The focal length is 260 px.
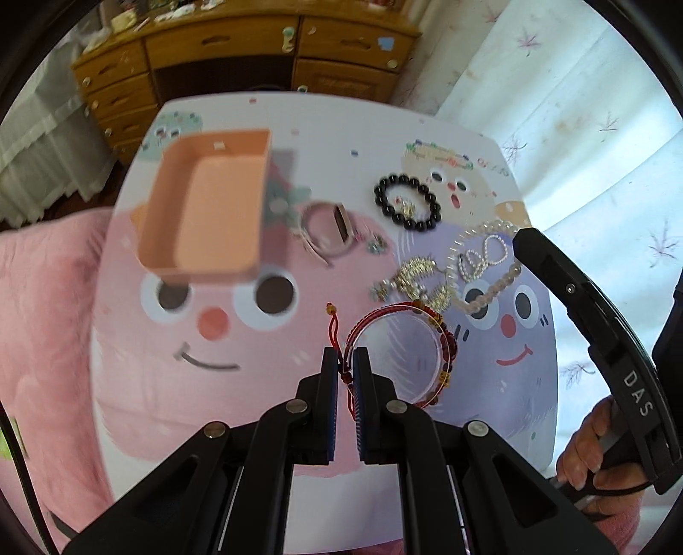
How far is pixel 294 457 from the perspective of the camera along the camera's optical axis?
67mm

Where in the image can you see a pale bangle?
[327, 231]

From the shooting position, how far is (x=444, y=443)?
0.067 m

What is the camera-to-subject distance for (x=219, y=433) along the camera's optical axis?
6.6 cm

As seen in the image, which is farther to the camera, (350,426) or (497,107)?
(497,107)

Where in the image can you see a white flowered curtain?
(576, 107)

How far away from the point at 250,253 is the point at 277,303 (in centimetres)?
6.0

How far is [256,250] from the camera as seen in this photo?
8.69 inches

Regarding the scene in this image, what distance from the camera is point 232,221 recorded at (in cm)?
26.8

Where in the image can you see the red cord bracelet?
(386, 308)

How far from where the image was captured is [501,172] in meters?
0.402

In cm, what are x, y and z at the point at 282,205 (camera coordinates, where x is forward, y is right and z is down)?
(28.8, -6.7, -9.7)

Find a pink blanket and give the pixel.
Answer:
[43, 320]

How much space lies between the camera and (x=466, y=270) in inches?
12.45

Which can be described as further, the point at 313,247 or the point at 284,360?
the point at 313,247

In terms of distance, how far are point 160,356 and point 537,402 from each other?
50.5cm

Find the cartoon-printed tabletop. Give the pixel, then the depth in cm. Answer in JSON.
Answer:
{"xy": [325, 124], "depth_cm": 33.8}

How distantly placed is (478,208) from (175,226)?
1.376ft

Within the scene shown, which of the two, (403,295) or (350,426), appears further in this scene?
(403,295)

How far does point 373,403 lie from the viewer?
0.274ft

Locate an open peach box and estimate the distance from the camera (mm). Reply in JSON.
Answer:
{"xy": [205, 205], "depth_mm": 267}

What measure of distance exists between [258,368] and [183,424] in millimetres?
105

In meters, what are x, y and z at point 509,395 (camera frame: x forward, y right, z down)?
(0.286, 0.234, 0.146)
